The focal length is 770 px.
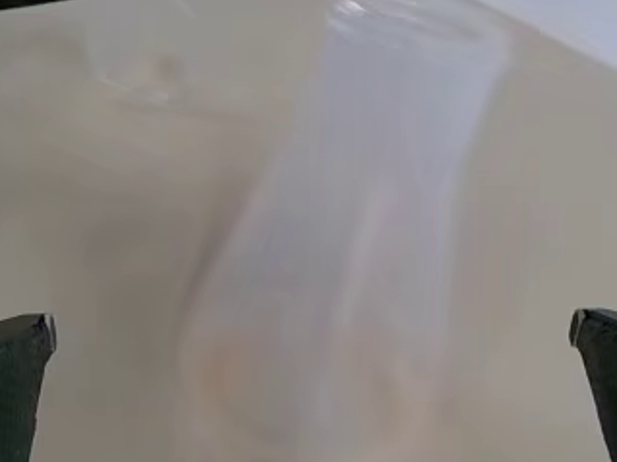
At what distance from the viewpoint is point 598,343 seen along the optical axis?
96 millimetres

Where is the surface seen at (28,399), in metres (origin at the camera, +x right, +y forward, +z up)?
(-0.034, 0.090, -0.020)

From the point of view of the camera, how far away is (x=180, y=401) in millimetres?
243

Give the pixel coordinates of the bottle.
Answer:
(349,246)

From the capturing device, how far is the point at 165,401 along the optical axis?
0.791ft

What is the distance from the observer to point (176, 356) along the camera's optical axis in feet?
0.849

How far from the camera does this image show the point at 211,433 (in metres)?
0.235

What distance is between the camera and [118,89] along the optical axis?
43.2 centimetres

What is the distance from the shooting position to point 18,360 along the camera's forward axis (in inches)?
3.39

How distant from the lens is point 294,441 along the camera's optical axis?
241 mm
